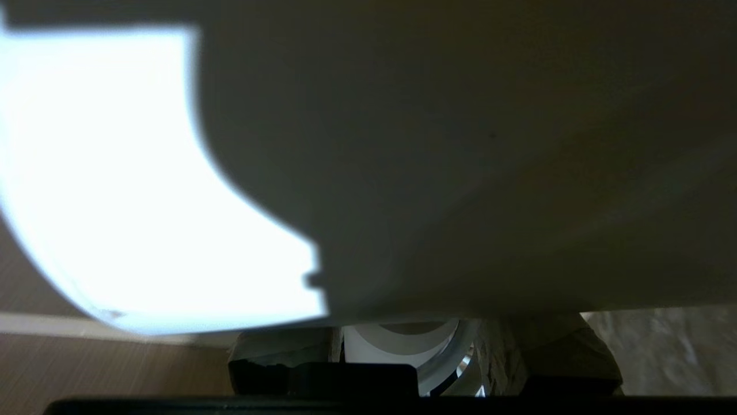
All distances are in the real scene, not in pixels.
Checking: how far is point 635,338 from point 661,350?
~19mm.
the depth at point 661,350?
~279mm.
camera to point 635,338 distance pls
~296mm.
